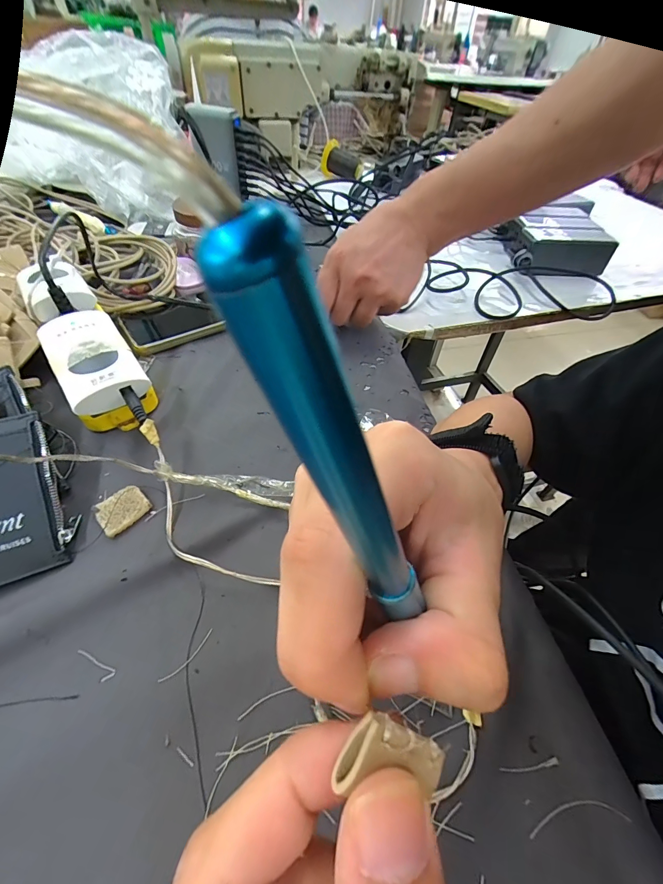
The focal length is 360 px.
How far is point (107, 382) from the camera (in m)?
0.27
